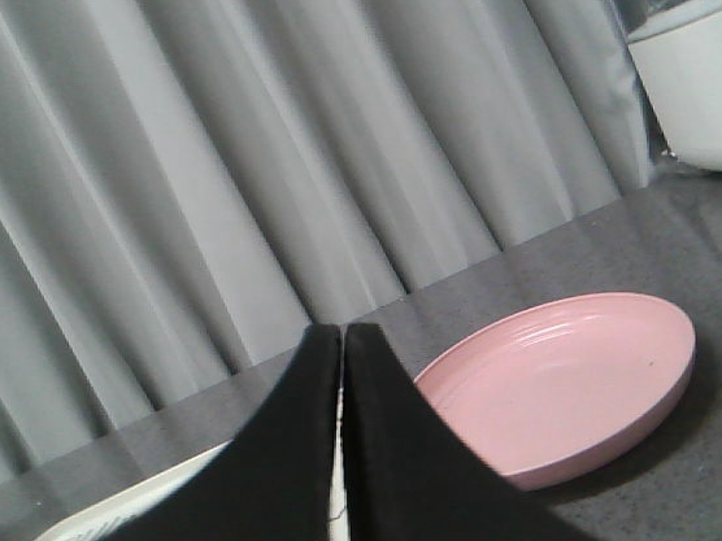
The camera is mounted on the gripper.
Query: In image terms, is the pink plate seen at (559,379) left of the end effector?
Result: No.
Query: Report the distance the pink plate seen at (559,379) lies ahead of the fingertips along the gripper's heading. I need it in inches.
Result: Approx. 10.2 in.
